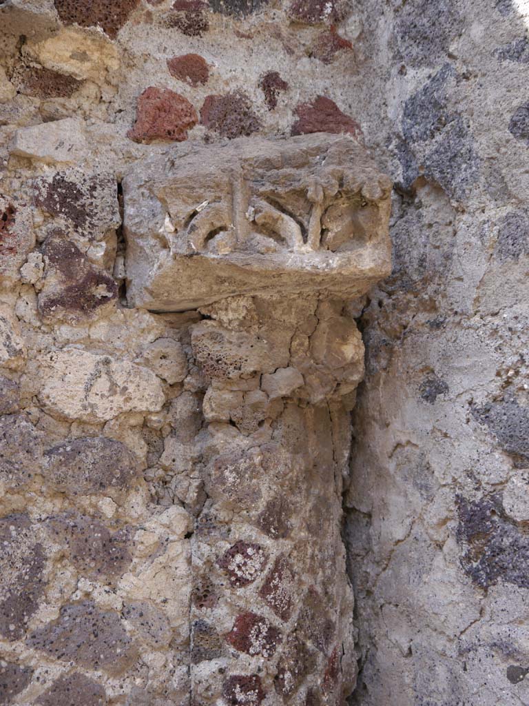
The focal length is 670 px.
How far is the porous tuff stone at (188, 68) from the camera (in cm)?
163.2
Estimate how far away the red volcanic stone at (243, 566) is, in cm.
143.3
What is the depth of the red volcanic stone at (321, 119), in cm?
170.1
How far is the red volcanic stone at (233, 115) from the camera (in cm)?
163.6
